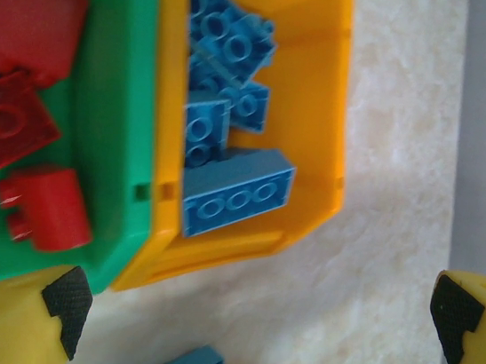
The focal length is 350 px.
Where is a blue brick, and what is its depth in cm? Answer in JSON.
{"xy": [233, 37], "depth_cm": 18.4}
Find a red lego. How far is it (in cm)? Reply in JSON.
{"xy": [32, 27], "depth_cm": 13.9}
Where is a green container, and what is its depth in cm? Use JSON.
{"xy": [100, 108], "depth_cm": 14.3}
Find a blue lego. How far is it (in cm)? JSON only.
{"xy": [241, 186], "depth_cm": 18.8}
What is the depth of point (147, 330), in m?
0.22
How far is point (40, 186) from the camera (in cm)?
13.5
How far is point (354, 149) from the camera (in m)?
0.35
